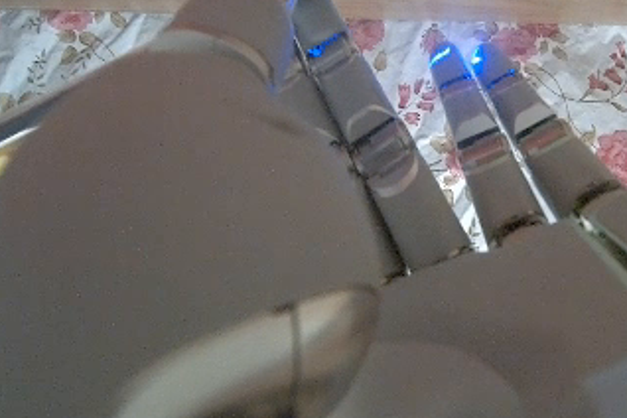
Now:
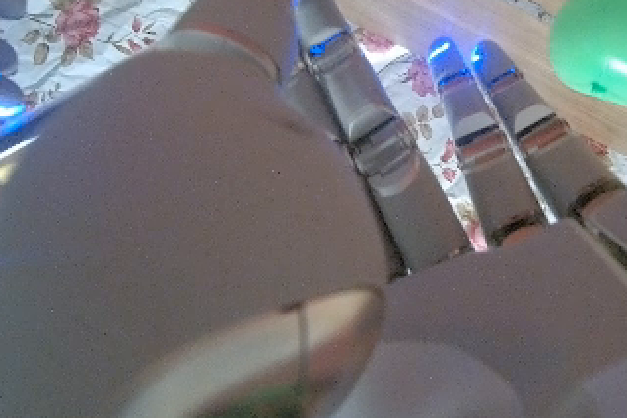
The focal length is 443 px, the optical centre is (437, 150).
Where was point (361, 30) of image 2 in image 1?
hidden
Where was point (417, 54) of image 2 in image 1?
hidden
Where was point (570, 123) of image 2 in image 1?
[509, 16]
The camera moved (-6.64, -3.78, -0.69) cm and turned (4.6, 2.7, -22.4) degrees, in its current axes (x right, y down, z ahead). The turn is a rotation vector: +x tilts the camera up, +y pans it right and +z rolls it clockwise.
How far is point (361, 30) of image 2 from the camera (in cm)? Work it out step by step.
Match in image 1: hidden, so can't triangulate
Estimated depth ≈ 59.0 cm
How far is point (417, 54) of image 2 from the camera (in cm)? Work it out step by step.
Match in image 1: hidden, so can't triangulate
Estimated depth ≈ 59.5 cm
